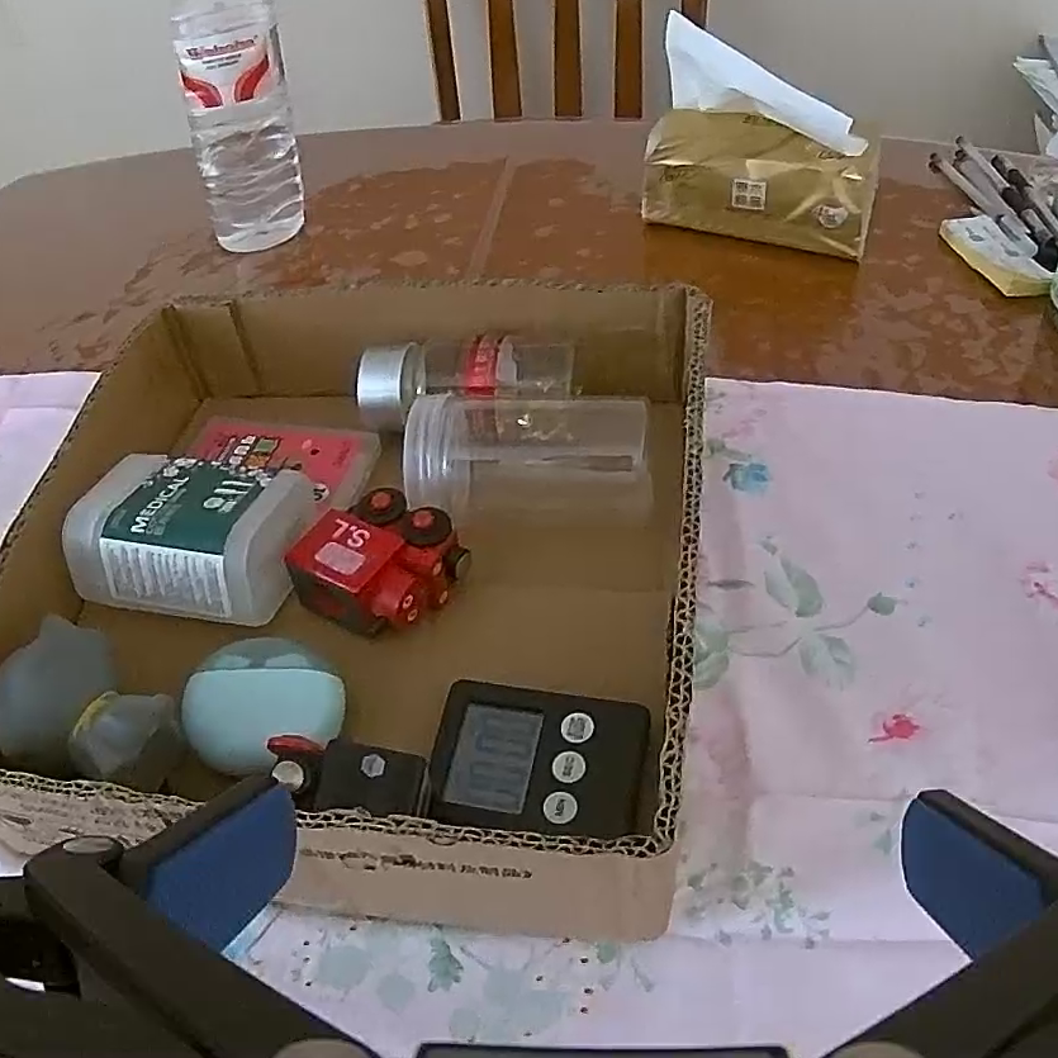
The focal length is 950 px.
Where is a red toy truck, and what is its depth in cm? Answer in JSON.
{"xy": [376, 564], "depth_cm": 32.0}
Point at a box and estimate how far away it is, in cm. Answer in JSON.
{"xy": [721, 175], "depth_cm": 49.8}
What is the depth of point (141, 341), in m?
0.377
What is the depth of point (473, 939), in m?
0.283
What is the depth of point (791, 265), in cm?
51.3
